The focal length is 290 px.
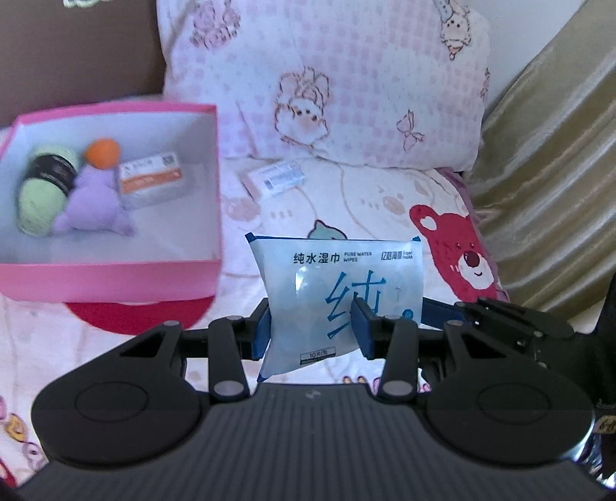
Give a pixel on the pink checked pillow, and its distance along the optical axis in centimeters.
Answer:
[347,77], 40.2 centimeters

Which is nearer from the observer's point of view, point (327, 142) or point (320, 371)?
point (320, 371)

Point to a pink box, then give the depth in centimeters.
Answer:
(116, 278), 20.8 centimeters

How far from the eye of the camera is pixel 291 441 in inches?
1.77

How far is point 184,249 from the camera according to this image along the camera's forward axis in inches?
12.85

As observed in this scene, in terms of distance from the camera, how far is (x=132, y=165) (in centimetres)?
31.0

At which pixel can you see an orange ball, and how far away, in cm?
[102,153], 28.3 cm

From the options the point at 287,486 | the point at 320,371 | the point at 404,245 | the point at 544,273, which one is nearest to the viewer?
the point at 287,486

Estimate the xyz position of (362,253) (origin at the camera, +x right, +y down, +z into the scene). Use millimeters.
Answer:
(29, 8, 163)

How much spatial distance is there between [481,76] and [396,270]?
55.2 cm

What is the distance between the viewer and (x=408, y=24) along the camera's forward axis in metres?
0.367

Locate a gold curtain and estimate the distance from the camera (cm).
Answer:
[547,193], 61.3 cm

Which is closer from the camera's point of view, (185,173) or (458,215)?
(185,173)

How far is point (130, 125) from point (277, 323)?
31.3 centimetres

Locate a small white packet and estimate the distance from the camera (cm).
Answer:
(275, 177), 40.4 cm

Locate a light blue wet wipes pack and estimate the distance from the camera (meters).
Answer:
[331,297], 0.154 meters

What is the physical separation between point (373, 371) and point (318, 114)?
372 millimetres

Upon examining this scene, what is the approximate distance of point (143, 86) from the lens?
14.49 inches

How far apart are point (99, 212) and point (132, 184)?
0.055 m

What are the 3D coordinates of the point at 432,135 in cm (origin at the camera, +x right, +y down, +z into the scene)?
(23.7, -20.2, 50.1)

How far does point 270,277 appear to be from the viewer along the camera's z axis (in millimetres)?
141

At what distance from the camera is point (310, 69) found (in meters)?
0.377

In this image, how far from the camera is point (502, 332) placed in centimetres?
15.8
